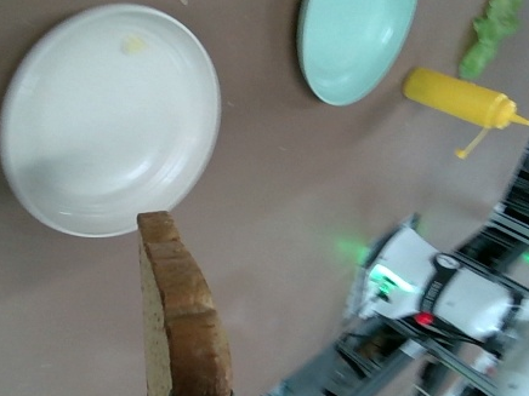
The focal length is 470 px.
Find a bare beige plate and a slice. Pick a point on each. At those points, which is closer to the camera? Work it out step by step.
Bare beige plate: pixel (111, 119), depth ≈ 39.8 cm
Slice: pixel (186, 337), depth ≈ 13.4 cm
Depths: 13.4 < 39.8
Closer: slice
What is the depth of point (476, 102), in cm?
65.4
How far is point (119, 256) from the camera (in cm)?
50.3
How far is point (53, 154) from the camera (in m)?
0.380
